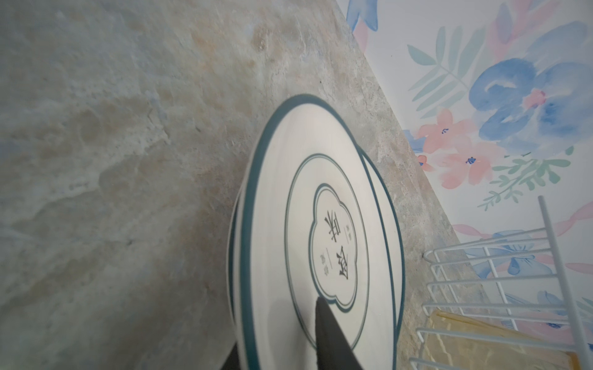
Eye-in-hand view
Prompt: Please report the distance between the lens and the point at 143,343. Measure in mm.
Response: 85 millimeters.

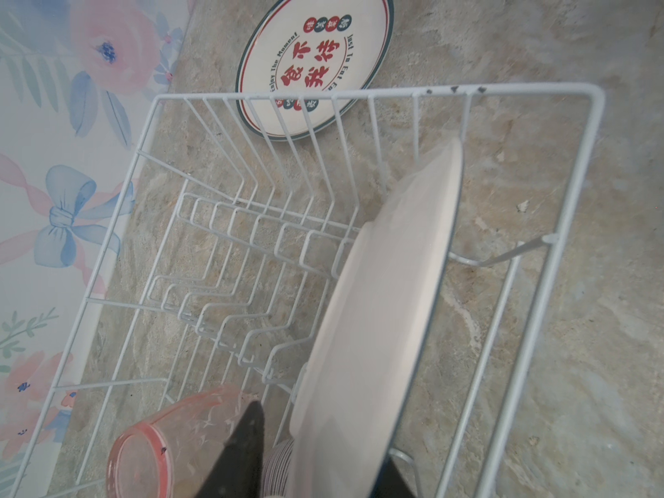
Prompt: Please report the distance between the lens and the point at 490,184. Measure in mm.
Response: 242 millimeters.

